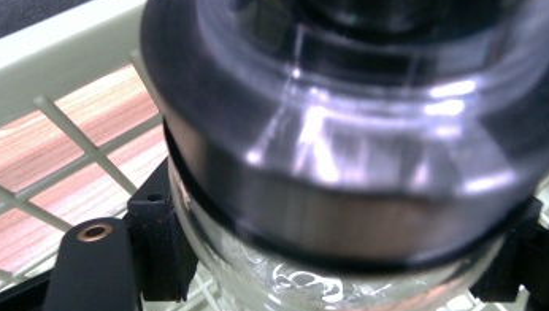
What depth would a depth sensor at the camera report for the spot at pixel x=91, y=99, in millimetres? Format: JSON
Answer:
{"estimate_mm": 254}
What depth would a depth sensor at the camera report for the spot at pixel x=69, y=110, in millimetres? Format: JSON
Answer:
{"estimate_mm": 249}
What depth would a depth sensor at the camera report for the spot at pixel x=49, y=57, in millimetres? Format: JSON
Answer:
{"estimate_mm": 93}
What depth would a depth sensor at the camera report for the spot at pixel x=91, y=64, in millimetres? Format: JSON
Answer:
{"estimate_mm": 102}
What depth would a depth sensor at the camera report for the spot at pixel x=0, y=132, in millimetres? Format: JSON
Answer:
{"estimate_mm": 241}
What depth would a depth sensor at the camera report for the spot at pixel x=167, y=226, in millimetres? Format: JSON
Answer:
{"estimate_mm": 76}
